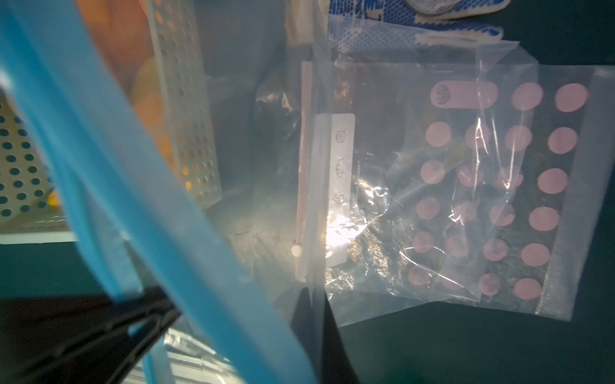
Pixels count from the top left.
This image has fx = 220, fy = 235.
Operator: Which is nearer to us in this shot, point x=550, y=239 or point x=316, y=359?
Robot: point x=316, y=359
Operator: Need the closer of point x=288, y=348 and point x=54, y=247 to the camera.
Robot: point x=288, y=348
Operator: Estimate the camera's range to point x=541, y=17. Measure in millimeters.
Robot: 199
